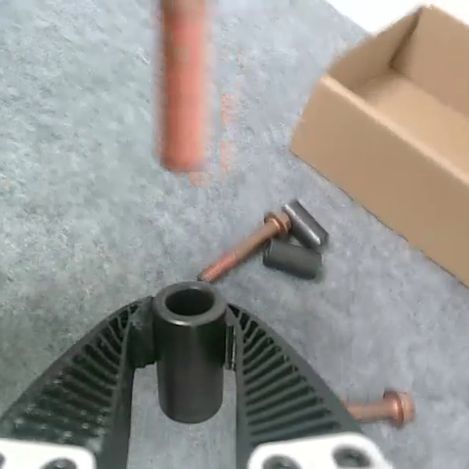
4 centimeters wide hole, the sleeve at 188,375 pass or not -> Yep
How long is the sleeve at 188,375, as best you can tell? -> ~4.2 centimeters
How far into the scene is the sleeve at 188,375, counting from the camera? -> ~12.0 centimeters
